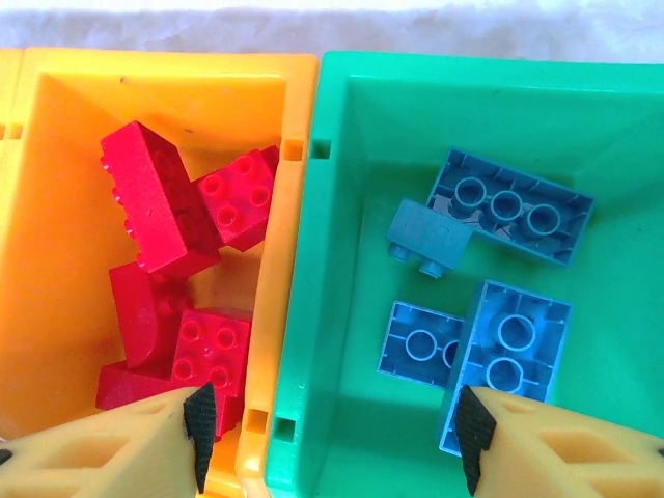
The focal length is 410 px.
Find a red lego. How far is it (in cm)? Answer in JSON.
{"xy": [169, 223], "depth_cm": 16.4}
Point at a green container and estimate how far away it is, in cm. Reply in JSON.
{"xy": [577, 125], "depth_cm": 14.3}
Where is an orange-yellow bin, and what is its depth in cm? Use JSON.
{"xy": [220, 106], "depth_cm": 16.5}
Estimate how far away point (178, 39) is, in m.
0.239
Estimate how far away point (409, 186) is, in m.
0.204
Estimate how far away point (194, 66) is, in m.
0.147
